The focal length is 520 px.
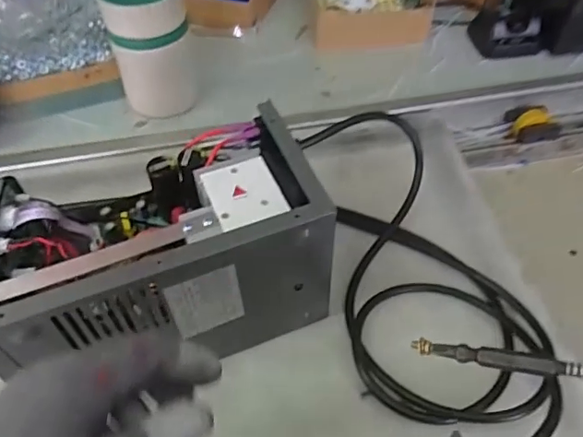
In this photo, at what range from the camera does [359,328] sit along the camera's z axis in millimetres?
473

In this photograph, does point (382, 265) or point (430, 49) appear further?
point (430, 49)

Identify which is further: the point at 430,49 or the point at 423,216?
the point at 430,49

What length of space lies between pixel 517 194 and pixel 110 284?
56.2 centimetres

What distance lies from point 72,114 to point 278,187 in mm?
413

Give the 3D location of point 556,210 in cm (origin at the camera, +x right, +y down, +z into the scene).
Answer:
(34.2, -1.0, 67.3)

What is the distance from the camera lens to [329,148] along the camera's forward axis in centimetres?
64.2

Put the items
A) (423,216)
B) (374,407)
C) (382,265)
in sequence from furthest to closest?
(423,216), (382,265), (374,407)

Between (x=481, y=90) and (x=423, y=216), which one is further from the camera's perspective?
(x=481, y=90)

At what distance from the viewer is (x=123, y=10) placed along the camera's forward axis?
56.2 centimetres

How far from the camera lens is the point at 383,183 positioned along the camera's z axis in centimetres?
60.3

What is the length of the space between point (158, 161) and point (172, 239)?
0.084 meters

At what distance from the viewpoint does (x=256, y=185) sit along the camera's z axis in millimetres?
403

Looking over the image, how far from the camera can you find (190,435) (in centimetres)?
23.1

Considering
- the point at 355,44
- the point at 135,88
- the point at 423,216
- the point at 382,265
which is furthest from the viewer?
the point at 355,44

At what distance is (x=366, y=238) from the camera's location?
0.533m

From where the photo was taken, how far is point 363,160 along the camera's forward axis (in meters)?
0.627

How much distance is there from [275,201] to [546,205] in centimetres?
45.5

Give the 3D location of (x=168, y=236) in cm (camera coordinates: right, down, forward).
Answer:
(-8.9, 1.3, 37.9)

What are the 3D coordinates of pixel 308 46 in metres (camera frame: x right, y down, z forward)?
(0.025, -0.250, 0.758)

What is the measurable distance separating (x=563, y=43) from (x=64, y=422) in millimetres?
783

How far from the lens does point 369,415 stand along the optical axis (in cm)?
43.2

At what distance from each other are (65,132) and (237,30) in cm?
29.0
